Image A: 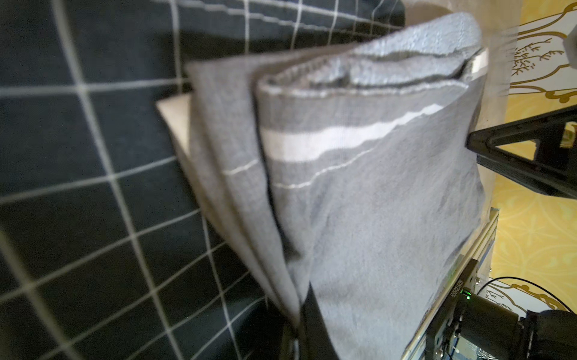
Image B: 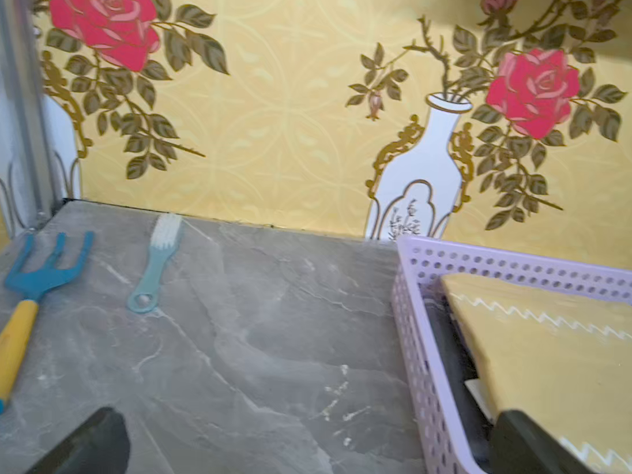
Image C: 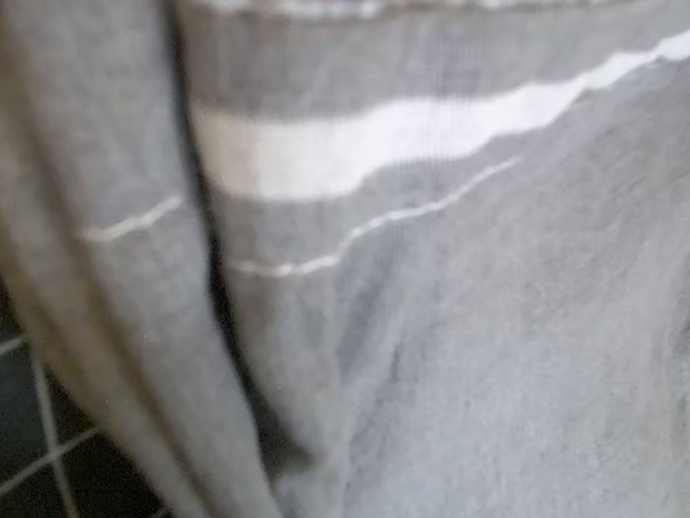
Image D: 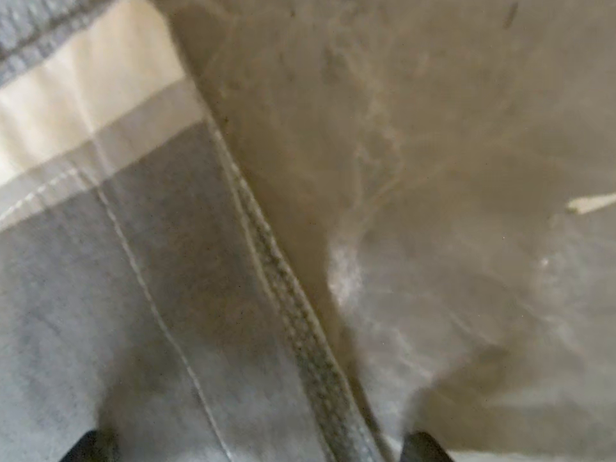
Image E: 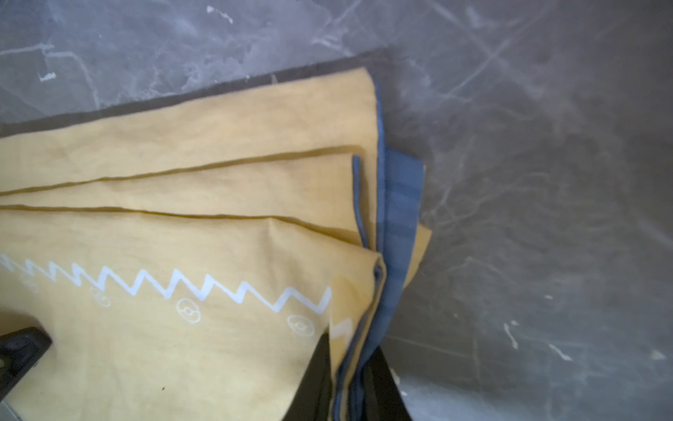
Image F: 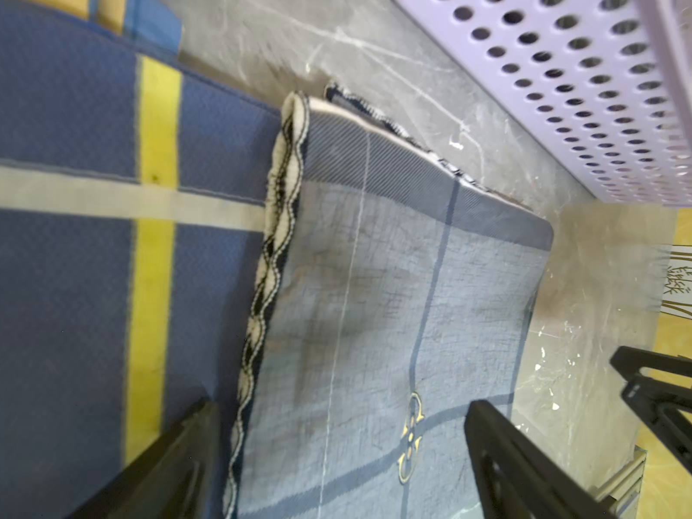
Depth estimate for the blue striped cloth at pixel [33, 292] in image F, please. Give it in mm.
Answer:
Its depth is about 67 millimetres.
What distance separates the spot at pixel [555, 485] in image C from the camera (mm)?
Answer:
That's 130 millimetres.
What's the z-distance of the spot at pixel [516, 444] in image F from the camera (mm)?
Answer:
73 millimetres.
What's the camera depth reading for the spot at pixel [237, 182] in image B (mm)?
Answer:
Approximately 559 millimetres.
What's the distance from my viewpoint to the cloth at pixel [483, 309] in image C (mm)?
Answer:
I'd estimate 102 millimetres.
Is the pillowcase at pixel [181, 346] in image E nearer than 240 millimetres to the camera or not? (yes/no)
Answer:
yes
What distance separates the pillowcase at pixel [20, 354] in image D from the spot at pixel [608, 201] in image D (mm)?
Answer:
Somewhere around 121 millimetres.
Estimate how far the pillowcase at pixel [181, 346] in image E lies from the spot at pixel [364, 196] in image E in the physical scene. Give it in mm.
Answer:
About 110 millimetres apart.
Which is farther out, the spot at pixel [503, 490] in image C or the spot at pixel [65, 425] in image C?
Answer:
The spot at pixel [503, 490] in image C is farther.
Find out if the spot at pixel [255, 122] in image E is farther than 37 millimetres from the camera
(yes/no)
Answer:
yes
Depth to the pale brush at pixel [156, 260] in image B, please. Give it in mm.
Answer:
About 458 millimetres.
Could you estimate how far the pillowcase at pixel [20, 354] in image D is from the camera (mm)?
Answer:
Roughly 91 millimetres from the viewpoint.
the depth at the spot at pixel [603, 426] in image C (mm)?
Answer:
It's 141 millimetres away.
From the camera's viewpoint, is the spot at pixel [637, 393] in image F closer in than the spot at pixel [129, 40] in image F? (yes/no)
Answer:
no
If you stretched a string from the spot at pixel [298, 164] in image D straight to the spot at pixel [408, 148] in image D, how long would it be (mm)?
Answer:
Close to 21 millimetres.
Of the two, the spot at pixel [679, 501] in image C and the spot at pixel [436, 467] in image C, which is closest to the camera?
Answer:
It's the spot at pixel [436, 467] in image C.
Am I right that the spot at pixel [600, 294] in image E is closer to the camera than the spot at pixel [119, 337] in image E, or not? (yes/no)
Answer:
yes
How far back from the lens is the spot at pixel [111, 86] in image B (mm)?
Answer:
The spot at pixel [111, 86] in image B sits about 482 millimetres away.
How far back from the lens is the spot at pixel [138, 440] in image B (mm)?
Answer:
About 300 millimetres.
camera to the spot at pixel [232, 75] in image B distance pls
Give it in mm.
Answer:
Depth: 486 millimetres.
